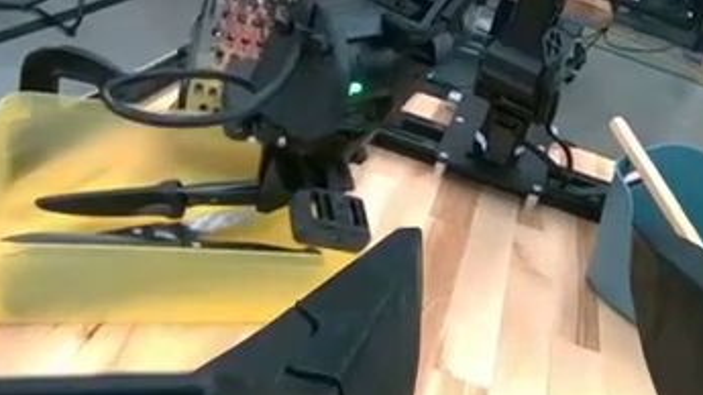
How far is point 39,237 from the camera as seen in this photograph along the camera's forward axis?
487 millimetres

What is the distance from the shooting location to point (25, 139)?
1.804 ft

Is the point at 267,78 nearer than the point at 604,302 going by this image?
Yes

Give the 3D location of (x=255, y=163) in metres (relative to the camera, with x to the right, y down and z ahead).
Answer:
(-0.083, -0.032, 0.622)

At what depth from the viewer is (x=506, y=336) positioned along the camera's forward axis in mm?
527

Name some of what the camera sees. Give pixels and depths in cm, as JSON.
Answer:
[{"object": "yellow tray", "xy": [43, 249], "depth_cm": 42.3}]

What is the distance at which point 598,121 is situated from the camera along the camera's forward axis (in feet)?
10.24

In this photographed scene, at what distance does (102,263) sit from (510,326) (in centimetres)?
30.4

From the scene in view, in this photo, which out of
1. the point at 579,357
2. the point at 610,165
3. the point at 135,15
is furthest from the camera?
the point at 135,15

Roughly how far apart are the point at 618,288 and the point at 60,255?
0.43m

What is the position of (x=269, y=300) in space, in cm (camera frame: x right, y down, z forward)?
(-5.2, 6.9, 47.3)

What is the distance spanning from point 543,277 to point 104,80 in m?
0.46

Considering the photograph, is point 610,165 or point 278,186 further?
point 610,165

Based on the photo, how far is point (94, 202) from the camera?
20.64 inches

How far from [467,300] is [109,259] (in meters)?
0.28

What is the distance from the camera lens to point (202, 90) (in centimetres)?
60.9

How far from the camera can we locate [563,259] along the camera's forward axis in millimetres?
636

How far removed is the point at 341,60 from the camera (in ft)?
1.29
